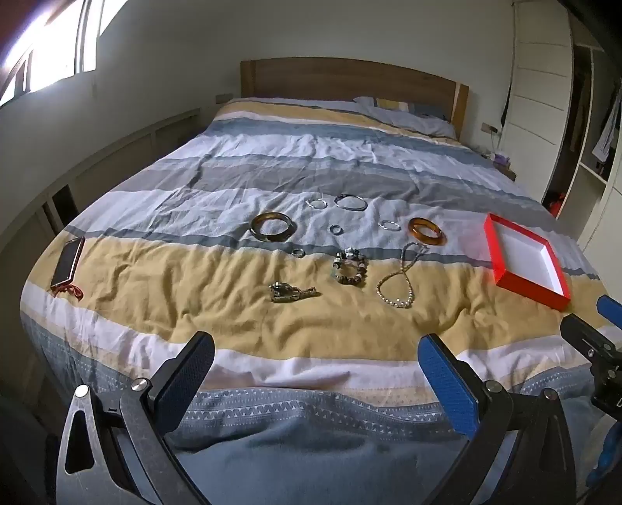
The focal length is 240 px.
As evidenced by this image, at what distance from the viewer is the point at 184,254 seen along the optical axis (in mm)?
352

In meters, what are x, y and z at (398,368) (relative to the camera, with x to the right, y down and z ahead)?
(0.088, 0.110, 0.228)

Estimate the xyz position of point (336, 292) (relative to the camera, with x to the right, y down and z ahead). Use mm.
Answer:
(26, 36, 307)

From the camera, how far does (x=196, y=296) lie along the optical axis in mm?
297

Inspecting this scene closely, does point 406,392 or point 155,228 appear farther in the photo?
point 155,228

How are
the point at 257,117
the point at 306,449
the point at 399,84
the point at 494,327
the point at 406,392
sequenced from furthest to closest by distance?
the point at 399,84
the point at 257,117
the point at 494,327
the point at 406,392
the point at 306,449

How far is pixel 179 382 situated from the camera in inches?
2.74

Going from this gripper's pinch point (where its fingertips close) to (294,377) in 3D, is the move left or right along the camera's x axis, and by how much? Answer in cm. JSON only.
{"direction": "left", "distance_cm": 2.1}

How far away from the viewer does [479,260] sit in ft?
1.263

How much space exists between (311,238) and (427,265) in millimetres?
199

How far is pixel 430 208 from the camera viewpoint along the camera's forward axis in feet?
1.668

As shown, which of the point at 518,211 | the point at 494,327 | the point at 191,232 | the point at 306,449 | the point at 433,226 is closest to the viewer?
the point at 306,449

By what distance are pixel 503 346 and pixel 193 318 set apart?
16.73 inches

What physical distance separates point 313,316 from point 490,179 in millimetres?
993

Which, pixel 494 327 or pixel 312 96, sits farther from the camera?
pixel 312 96

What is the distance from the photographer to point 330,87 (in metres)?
1.466

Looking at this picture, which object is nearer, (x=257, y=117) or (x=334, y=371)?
(x=334, y=371)

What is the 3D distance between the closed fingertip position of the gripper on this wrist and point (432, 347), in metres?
0.064

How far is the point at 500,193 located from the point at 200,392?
100.2cm

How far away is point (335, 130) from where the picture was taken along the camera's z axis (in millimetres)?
1072

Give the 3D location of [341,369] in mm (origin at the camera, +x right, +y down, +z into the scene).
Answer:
(25, 106, 225)

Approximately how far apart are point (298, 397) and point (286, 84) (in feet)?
6.576

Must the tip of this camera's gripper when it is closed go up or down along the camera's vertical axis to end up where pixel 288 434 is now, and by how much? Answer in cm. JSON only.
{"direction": "down", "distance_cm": 10.8}

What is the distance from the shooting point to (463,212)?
513 millimetres

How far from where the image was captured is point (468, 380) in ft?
0.216

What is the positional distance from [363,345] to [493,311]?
236 millimetres

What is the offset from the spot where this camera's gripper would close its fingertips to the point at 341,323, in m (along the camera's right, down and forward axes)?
(0.029, 0.033, 0.136)
